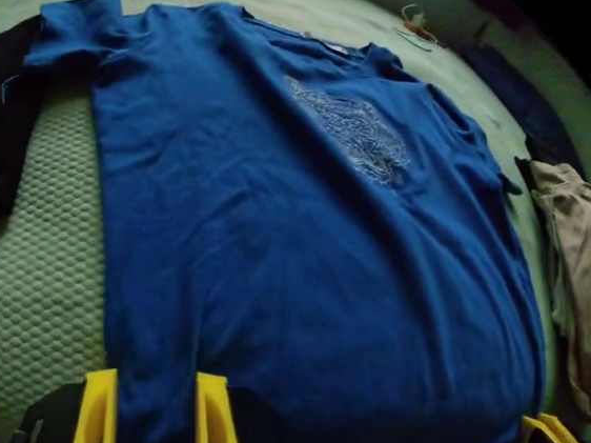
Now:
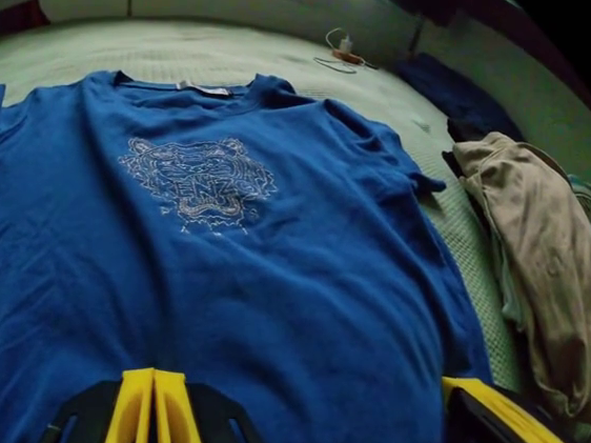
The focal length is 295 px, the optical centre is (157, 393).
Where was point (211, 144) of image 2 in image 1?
[353, 103]
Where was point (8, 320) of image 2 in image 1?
[207, 226]
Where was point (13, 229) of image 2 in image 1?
[187, 134]
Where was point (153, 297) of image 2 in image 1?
[344, 233]
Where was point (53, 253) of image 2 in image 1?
[243, 168]
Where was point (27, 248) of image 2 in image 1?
[212, 157]
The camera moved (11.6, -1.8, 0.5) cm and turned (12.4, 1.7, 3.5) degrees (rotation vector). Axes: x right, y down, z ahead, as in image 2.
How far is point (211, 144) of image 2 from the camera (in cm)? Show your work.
Same point in image 1: (353, 103)
Lens distortion: too large to triangulate
Depth by eye ≈ 21.6 cm
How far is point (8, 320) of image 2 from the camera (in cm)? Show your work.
Same point in image 1: (207, 226)
Lens distortion: too large to triangulate
Depth by eye ≈ 17.3 cm
